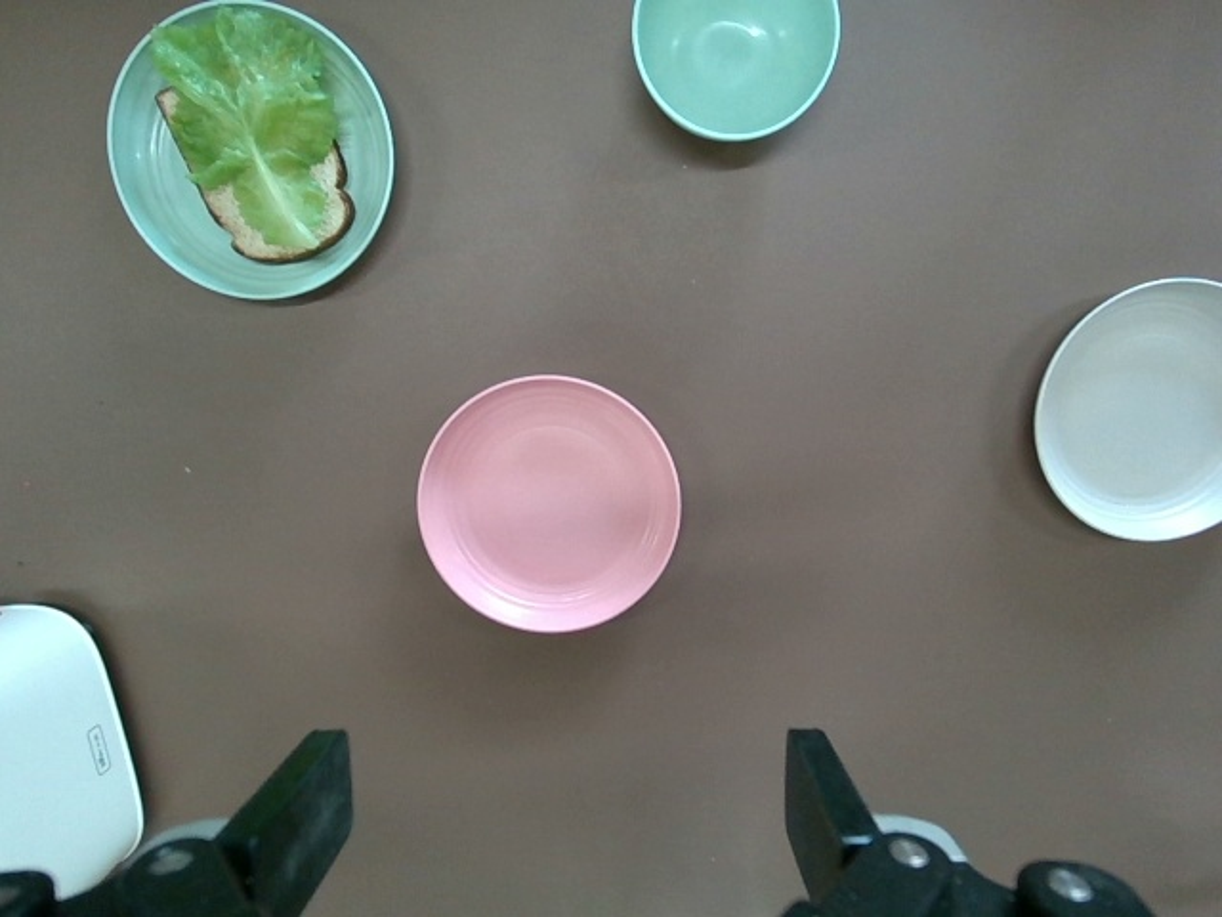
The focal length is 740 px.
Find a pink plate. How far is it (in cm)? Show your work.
Location: (548, 482)
Edges: (419, 504), (678, 504)
Size in pixels = 678 - 419 = 259 px
True size ~ 19.7 cm
Depth = focal length * true size / size in pixels = 740 * 19.7 / 259 = 56.3 cm
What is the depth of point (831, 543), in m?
0.589
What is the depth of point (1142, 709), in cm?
61.3
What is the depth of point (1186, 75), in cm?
53.0
